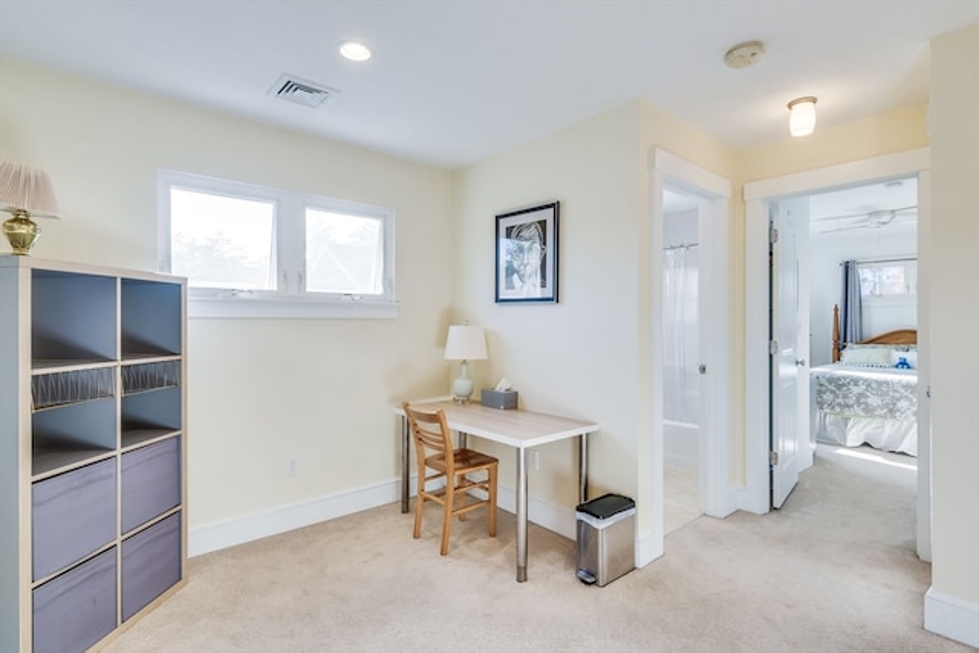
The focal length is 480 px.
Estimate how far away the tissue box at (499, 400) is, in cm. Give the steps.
Edge pixels: (480, 399), (518, 399)
Actual size: about 23.8 cm
Size in the image = 518 - 480 = 38 px
Depth = focal length * actual size / size in the image = 480 * 23.8 / 38 = 300.6 cm
